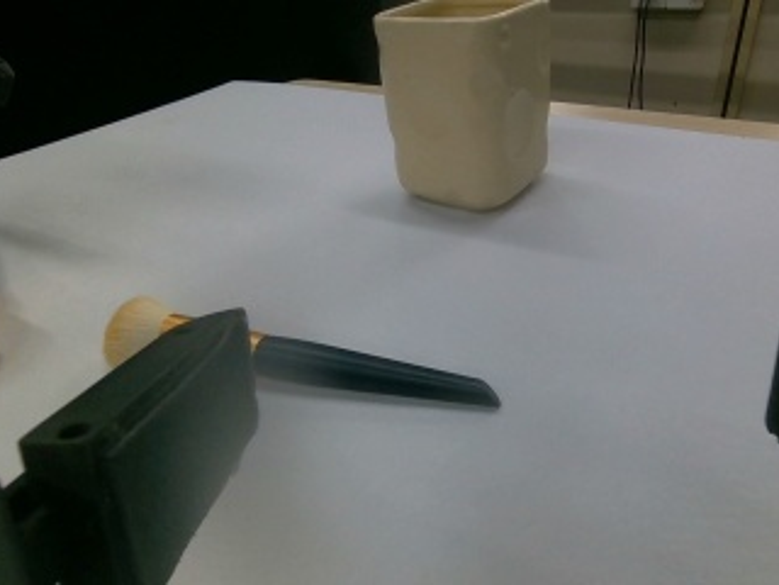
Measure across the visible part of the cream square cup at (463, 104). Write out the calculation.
Physical size ≈ 9.7 cm
Endpoints: (385, 104), (548, 104)
Size in the image = 548 - 385 = 163 px
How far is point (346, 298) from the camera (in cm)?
26.1
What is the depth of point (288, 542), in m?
0.160
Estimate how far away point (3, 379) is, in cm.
23.4
